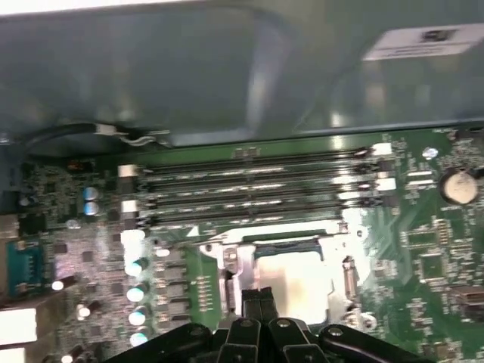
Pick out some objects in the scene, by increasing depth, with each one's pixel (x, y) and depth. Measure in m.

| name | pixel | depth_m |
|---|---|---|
| black cable | [33, 139] | 0.125 |
| silver cylindrical capacitor | [84, 311] | 0.170 |
| silver cylindrical capacitor | [58, 285] | 0.170 |
| silver cylindrical capacitor | [138, 317] | 0.173 |
| silver cylindrical capacitor | [135, 294] | 0.174 |
| silver cylindrical capacitor | [134, 268] | 0.175 |
| silver cylindrical capacitor | [91, 208] | 0.176 |
| silver cylindrical capacitor | [90, 193] | 0.177 |
| silver cylindrical capacitor | [142, 334] | 0.180 |
| silver cylindrical capacitor | [350, 275] | 0.181 |
| black RAM slot | [231, 181] | 0.186 |
| black RAM slot | [261, 195] | 0.186 |
| black RAM slot | [308, 207] | 0.186 |
| black RAM slot | [290, 198] | 0.186 |
| black RAM slot | [337, 211] | 0.186 |
| black RAM slot | [355, 153] | 0.187 |
| green motherboard | [394, 220] | 0.189 |

